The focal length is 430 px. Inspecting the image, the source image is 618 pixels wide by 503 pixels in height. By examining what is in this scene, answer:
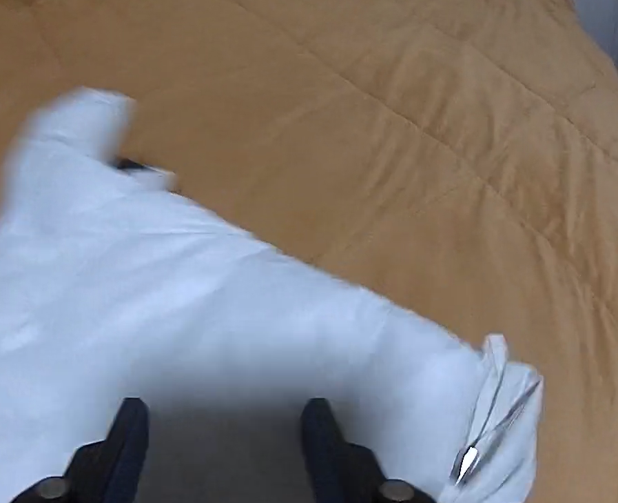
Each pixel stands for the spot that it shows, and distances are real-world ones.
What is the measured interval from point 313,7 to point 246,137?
1.273ft

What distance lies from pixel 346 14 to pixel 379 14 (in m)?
0.065

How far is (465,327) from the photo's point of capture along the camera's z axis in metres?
0.306

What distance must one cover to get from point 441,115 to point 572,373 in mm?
323

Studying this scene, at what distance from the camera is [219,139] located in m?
0.403

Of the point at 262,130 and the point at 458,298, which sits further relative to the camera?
the point at 262,130

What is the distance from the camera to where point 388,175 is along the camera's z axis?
0.401 metres

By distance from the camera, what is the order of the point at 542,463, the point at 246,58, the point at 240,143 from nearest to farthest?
the point at 542,463, the point at 240,143, the point at 246,58

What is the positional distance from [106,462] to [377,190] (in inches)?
13.43

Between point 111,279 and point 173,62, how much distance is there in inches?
15.87

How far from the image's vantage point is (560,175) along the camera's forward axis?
1.508ft

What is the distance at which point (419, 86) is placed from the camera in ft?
1.711

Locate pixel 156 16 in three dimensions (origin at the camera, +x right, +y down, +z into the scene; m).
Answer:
(-0.218, -0.379, 0.573)

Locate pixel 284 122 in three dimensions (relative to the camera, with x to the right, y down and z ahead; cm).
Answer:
(-2.2, -13.5, 43.3)

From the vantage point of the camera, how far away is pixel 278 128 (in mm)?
426

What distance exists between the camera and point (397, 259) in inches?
13.31

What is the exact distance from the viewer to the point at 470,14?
75.3cm

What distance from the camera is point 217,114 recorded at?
0.428 m

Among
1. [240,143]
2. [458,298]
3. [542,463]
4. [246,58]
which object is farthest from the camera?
[246,58]

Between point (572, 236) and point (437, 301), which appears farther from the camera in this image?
point (572, 236)

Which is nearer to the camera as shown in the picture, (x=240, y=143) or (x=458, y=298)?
(x=458, y=298)

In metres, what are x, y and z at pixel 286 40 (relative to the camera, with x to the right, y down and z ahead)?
(-0.019, -0.298, 0.553)

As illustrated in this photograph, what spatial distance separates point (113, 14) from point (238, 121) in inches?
14.92
